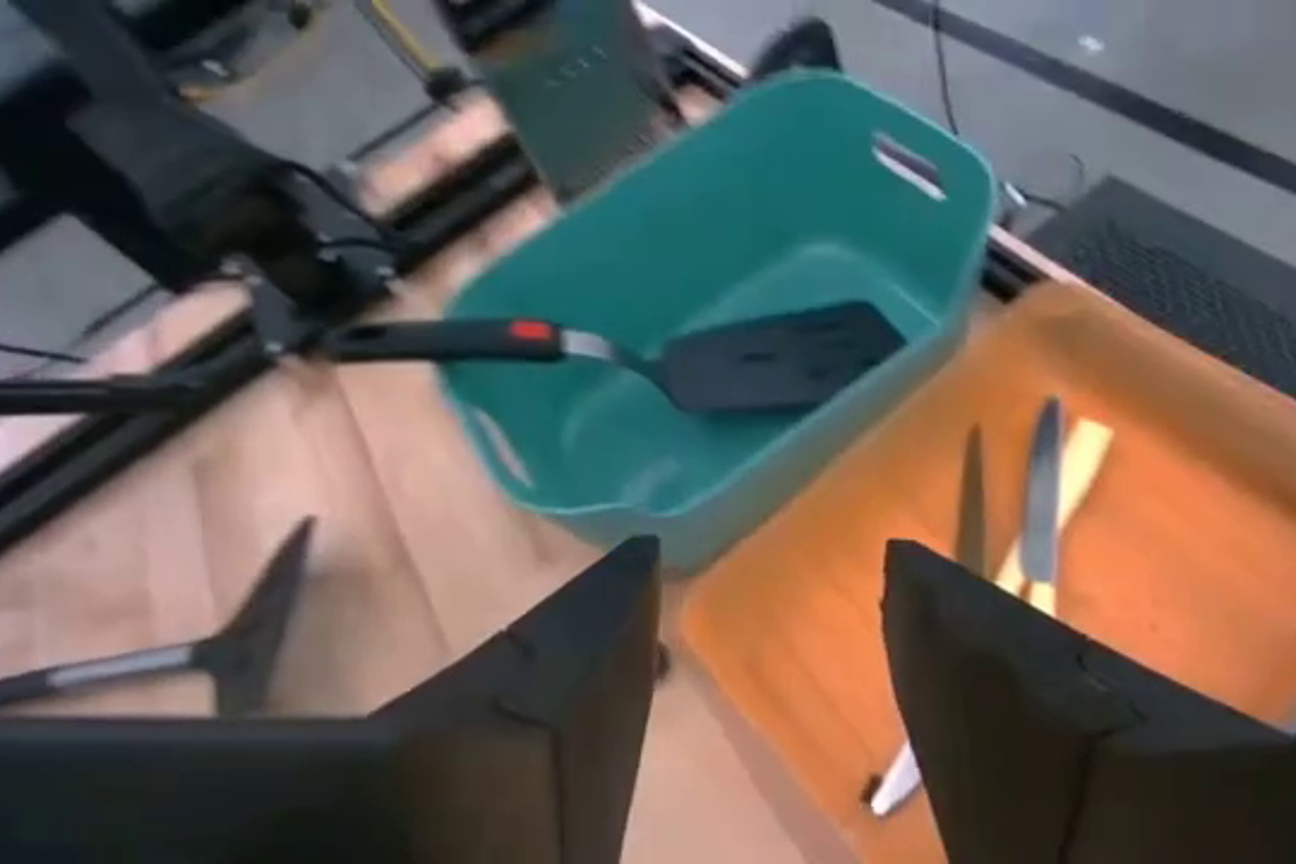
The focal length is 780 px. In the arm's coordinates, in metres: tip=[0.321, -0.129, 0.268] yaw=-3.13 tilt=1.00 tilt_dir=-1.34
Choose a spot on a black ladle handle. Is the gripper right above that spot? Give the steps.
Black ladle handle: pixel (486, 337)
Spot straight below the gripper: (941, 839)
Offset right in the image ≈ -0.185 m
Offset up in the image ≈ 0.225 m
Image right, in the arm's axes = (cos(yaw), sin(yaw)) = (cos(-3.13), sin(-3.13)) = (-1.000, -0.012)
Image up, in the arm's axes = (-sin(yaw), cos(yaw)) = (0.012, -1.000)
Move = offset right * image right + offset up * image up = -0.185 * (-1.000, -0.012) + 0.225 * (0.012, -1.000) = (0.188, -0.223) m
New position = tip + move = (0.321, -0.129) + (0.188, -0.223) = (0.509, -0.352) m
Distance to move = sqrt(0.188^2 + (-0.223)^2) = 0.292 m
Lined up (within 0.02 m)? 0.292 >= 0.02, so no
